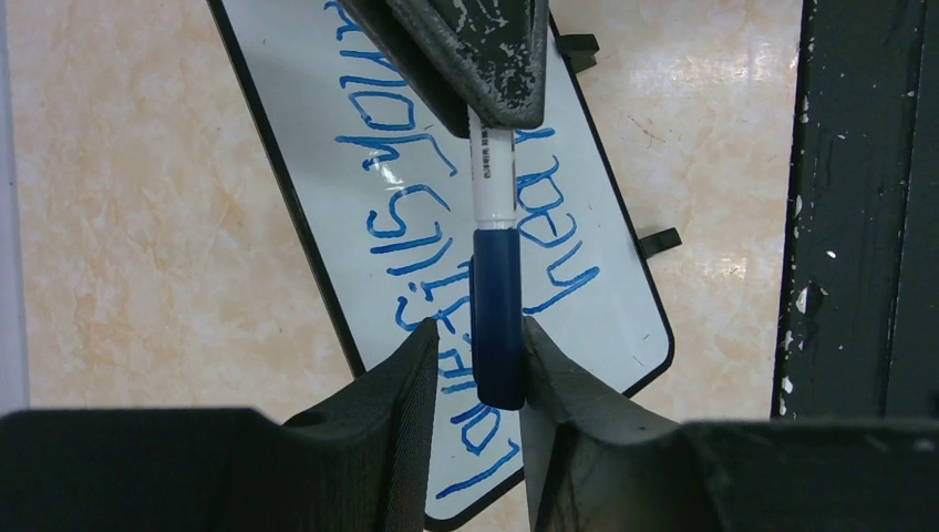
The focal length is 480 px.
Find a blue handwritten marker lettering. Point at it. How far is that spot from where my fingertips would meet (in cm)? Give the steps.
Where the fingertips would meet: at (477, 328), depth ≈ 14.9 cm
Blue handwritten marker lettering: at (385, 96), depth ≈ 24.8 cm
Ahead = object depth - fingertip depth = 24.8 - 14.9 = 9.9 cm
Right of the fingertips ≈ -4.8 cm
Down from the fingertips ≈ -10.7 cm
Total distance = √(ahead² + right² + down²) = √(9.9² + (-4.8)² + (-10.7)²) = 15.3 cm
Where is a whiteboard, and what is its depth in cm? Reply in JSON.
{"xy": [370, 163], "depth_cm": 23.7}
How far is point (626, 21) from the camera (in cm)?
34.0
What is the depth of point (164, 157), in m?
0.440
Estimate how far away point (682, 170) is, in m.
0.340
